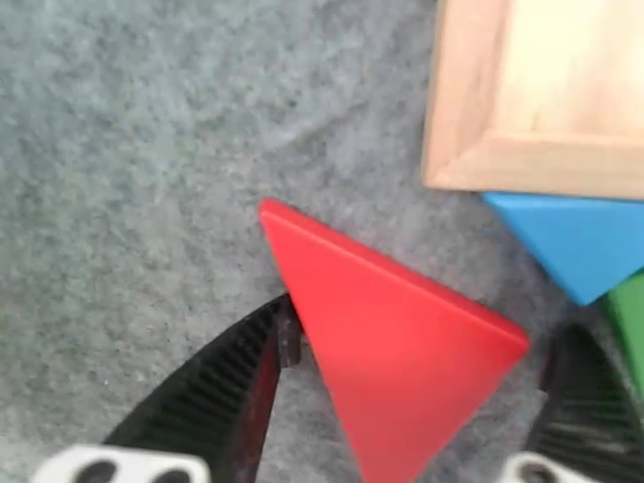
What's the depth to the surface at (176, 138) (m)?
0.10 m
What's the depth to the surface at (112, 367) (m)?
0.13 m
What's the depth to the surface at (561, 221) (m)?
0.09 m
